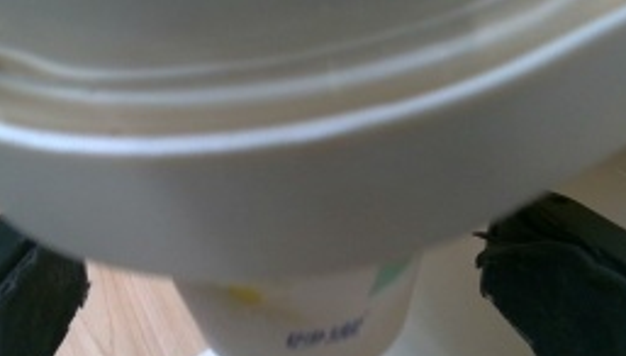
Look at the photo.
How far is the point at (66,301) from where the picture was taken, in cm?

Approximately 8.0 centimeters

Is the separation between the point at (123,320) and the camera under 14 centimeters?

No

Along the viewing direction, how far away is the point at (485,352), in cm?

Approximately 16.3 centimeters

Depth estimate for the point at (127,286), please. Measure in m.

Approximately 0.256 meters

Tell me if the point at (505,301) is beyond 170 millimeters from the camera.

No

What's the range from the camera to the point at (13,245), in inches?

Approximately 2.7 inches

